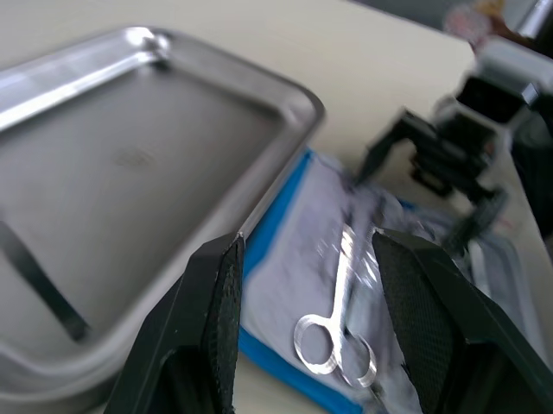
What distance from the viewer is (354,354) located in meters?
0.173

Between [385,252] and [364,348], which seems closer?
[385,252]

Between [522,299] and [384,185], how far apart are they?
0.123 meters

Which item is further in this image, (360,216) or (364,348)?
(360,216)

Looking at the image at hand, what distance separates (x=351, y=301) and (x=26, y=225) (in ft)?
0.620

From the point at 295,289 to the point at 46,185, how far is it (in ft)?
0.552

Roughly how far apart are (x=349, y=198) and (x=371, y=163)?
0.105 feet

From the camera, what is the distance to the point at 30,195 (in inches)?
8.05

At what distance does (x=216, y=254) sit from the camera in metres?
0.077

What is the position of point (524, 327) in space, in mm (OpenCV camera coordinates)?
(156, 77, 212)

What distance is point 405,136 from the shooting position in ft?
0.846

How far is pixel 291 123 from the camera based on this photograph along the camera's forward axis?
0.304 meters

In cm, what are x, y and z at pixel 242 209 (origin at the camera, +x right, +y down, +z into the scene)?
(-2.4, 0.2, 22.2)

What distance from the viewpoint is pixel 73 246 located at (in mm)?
186

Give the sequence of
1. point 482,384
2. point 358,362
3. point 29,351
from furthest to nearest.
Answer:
point 358,362
point 29,351
point 482,384

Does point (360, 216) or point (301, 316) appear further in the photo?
point (360, 216)

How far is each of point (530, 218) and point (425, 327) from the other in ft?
0.954

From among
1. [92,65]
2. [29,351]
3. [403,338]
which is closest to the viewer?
[403,338]

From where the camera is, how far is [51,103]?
0.252 metres

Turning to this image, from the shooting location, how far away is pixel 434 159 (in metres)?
0.262

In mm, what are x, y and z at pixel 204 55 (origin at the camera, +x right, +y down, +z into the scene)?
(-72, -146, 327)

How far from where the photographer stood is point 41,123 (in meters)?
0.242

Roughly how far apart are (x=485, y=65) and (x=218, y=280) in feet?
0.697
